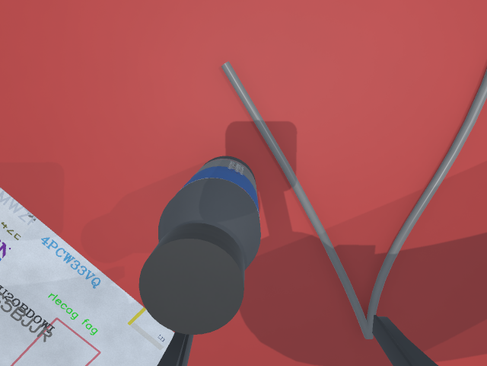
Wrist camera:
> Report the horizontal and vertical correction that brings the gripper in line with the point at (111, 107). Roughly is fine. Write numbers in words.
left by one hundred three millimetres, then up by eighty-five millimetres
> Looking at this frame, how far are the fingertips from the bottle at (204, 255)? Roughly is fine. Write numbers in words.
fifty-two millimetres
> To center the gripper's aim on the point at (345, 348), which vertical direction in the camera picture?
down
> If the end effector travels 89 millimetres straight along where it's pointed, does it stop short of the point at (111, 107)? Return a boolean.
true
